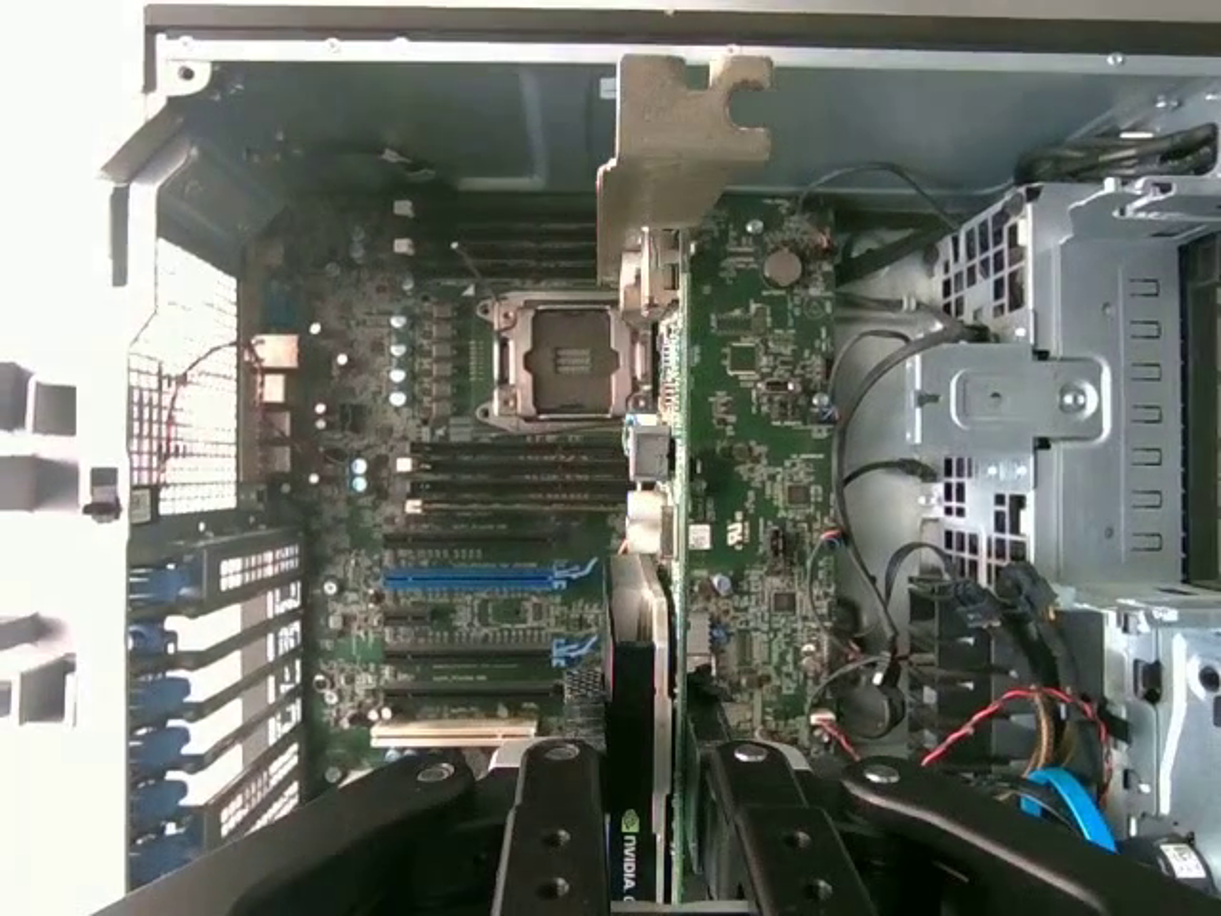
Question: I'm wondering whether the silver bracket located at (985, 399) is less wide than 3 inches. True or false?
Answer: True.

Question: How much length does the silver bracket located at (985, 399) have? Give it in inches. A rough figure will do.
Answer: 3

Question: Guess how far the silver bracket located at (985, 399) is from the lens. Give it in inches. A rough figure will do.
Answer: 13

